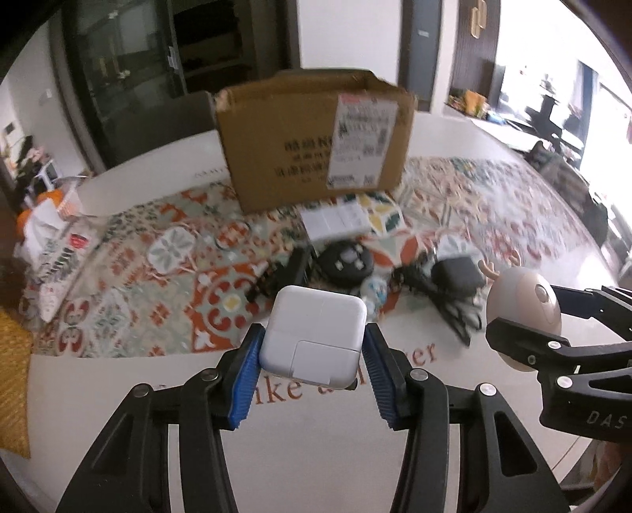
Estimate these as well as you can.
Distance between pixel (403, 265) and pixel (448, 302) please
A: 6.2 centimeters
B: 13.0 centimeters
A: 6.2 centimeters
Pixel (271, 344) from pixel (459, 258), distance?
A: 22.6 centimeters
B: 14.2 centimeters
A: 22.6 centimeters
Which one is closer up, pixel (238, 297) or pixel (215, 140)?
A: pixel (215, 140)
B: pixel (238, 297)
B: pixel (238, 297)
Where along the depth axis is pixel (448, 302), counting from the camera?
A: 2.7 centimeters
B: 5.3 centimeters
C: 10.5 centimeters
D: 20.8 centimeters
D: 20.8 centimeters
